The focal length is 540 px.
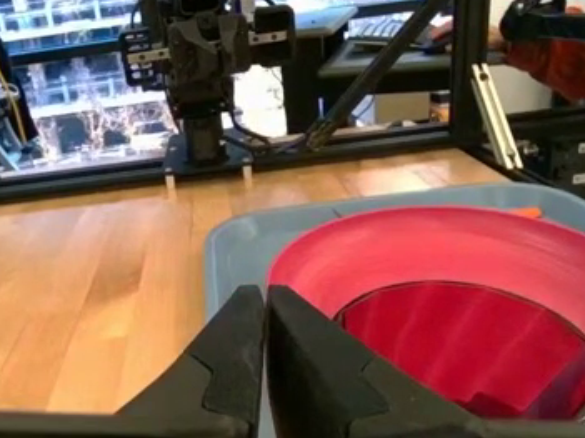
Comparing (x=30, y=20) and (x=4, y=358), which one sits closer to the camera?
(x=4, y=358)

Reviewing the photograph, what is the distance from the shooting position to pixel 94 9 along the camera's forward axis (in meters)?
2.694

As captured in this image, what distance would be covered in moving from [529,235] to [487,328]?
0.883ft

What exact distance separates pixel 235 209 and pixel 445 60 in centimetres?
63.1

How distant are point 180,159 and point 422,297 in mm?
578

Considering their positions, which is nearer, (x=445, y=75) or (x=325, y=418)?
(x=325, y=418)

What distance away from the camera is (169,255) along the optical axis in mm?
539

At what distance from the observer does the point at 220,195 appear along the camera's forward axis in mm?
686

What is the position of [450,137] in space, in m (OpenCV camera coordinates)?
(0.218, -0.115, 0.800)

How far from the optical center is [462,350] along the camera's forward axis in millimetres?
239

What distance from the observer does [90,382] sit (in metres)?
0.362

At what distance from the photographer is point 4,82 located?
219.4 cm

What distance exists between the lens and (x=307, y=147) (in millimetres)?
755

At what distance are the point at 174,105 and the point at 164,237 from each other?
0.701 feet

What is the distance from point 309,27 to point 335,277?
2.807 feet

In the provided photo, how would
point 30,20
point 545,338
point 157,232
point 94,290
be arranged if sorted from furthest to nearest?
point 30,20 > point 157,232 > point 94,290 > point 545,338

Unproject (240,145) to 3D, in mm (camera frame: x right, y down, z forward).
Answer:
(-75, -104, 764)

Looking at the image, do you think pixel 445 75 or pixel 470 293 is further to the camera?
pixel 445 75

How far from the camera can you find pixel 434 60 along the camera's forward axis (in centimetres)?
108.2

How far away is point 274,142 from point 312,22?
1.864 ft

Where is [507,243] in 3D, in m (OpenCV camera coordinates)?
(0.176, 0.021, 0.481)

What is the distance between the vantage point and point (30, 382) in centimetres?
36.2

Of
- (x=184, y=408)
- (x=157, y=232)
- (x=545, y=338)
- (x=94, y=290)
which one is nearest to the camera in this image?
(x=184, y=408)
